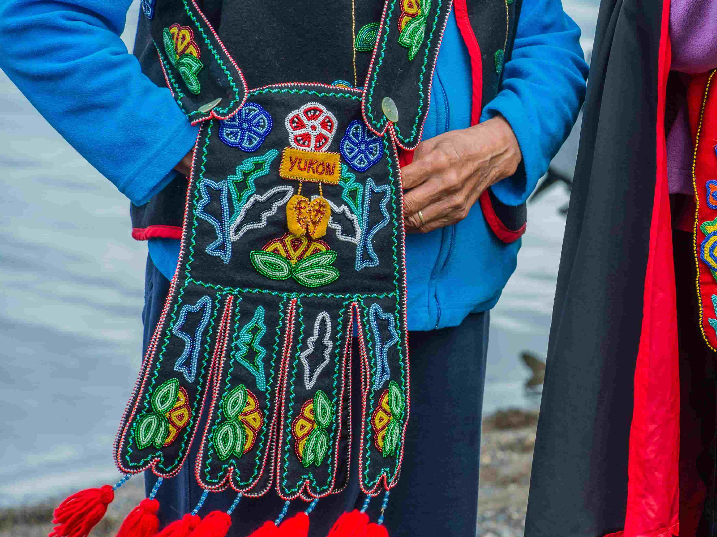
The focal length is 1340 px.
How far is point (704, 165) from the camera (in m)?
1.274
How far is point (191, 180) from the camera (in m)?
1.201
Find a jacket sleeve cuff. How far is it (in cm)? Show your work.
Pixel: (527, 148)
Opposite edges: (508, 90), (523, 201)
Size in pixels = √((523 - 508)² + (201 - 90)²) = 112 px
Physical size ≈ 11.4 cm
Distance = focal length · physical size / size in pixels = 1340 · 11.4 / 112 = 136.4 cm
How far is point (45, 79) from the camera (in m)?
1.168
